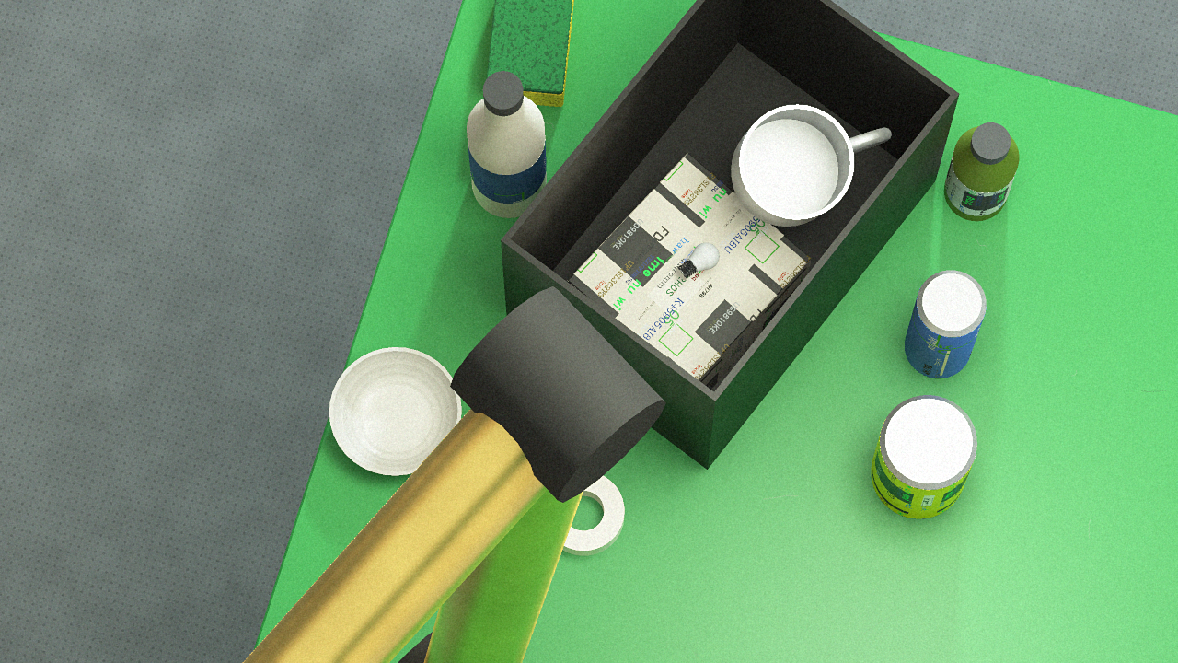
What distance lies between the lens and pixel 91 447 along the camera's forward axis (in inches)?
155.77

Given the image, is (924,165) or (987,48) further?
(987,48)

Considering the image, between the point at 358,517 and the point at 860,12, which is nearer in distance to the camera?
the point at 358,517

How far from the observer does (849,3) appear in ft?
13.371

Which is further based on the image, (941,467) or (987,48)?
(987,48)

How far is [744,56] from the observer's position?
3262mm

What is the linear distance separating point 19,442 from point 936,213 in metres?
1.124

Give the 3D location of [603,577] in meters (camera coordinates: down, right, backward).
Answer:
(0.192, 0.011, -3.154)

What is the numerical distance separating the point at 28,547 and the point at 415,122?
0.570 m

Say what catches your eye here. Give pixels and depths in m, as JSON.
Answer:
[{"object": "bottle", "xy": [981, 172], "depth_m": 3.130}]

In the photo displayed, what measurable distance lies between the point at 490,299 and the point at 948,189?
0.373m

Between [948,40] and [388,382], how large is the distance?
107.0 centimetres

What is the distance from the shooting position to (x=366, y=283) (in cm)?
400.0

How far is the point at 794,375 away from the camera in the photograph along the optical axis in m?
3.196

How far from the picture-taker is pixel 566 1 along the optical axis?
127.42 inches

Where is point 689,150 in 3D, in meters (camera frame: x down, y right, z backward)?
(-0.145, 0.081, -3.241)

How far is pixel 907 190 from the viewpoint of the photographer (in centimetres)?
312.7

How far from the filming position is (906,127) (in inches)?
124.35
